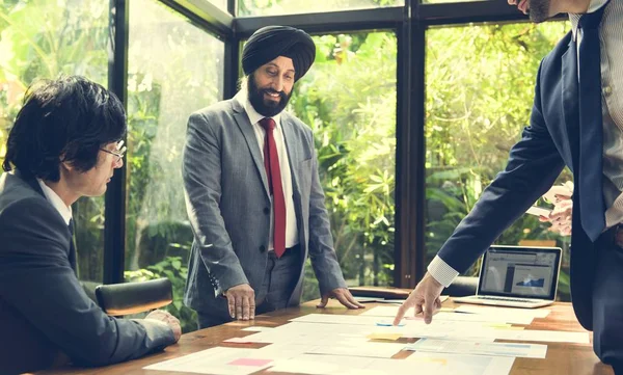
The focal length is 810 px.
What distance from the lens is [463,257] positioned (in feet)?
7.20

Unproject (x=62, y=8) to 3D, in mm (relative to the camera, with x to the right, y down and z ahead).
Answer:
(-1208, -867, 3922)

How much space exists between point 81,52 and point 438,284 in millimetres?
2577

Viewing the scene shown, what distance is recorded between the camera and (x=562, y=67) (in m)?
2.05

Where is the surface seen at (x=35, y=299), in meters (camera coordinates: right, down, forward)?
(-0.58, 0.24, 1.70)

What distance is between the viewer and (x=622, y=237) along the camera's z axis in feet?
6.03

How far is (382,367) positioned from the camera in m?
1.65

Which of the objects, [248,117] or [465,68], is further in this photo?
[465,68]

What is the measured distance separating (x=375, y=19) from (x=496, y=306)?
8.90ft

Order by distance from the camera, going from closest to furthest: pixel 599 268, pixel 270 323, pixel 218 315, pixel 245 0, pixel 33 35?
pixel 599 268 < pixel 270 323 < pixel 218 315 < pixel 33 35 < pixel 245 0

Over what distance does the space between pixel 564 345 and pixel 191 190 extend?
1.59m

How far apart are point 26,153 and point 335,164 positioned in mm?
3645

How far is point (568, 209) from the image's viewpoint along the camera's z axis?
276 centimetres

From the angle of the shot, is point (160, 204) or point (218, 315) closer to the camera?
point (218, 315)

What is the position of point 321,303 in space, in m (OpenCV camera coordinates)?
(0.04, 0.44, 3.03)

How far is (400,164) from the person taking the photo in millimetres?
5258

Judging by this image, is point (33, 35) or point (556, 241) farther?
point (556, 241)

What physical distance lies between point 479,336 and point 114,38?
2820 millimetres

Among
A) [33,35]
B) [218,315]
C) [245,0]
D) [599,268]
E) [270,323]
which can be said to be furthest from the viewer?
[245,0]

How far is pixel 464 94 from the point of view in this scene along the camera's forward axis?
17.3 feet

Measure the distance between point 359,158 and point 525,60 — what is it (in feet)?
4.07

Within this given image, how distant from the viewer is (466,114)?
207 inches

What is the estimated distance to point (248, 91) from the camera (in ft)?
11.4
